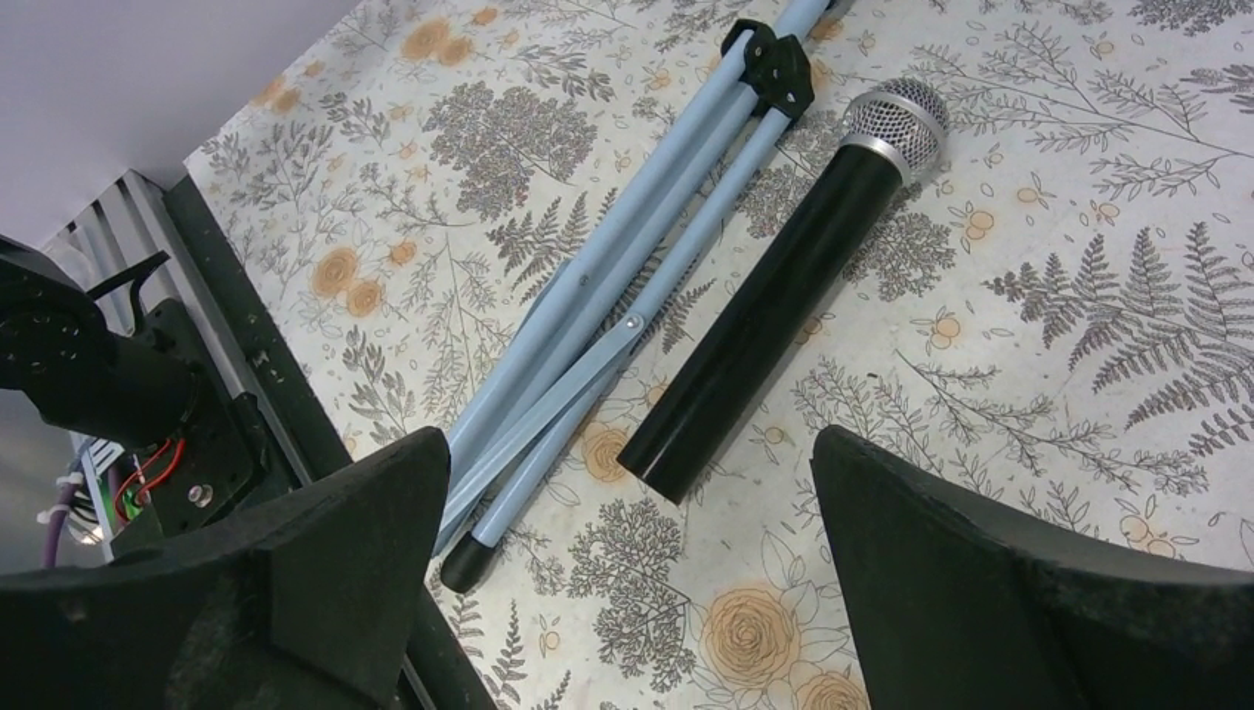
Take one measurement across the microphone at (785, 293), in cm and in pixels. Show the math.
Actual size ~ 22.2 cm
Edge pixels: (655, 489), (925, 84)
Apparent size = sqrt((925 - 655)**2 + (489 - 84)**2) = 487 px
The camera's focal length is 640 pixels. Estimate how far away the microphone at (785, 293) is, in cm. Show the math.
Depth = focal length * actual size / apparent size = 640 * 22.2 / 487 = 29.2 cm
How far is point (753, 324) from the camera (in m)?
0.288
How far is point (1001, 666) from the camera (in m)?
0.073
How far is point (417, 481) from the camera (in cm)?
12.8
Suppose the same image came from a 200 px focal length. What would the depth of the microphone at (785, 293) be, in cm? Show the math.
Depth = focal length * actual size / apparent size = 200 * 22.2 / 487 = 9.1 cm
